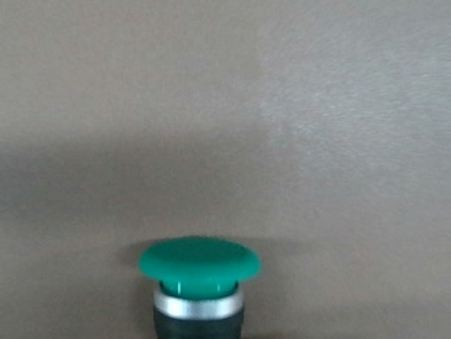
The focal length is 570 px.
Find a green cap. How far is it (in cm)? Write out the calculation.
Pixel: (196, 268)
Edges: (140, 268), (259, 268)
Apparent span = 259 - 140 = 119 px
True span ~ 3.9 cm
Distance = focal length * true span / apparent span = 570 * 3.9 / 119 = 18.7 cm
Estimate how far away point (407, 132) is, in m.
0.201
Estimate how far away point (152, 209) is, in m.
0.204
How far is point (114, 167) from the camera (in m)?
0.203
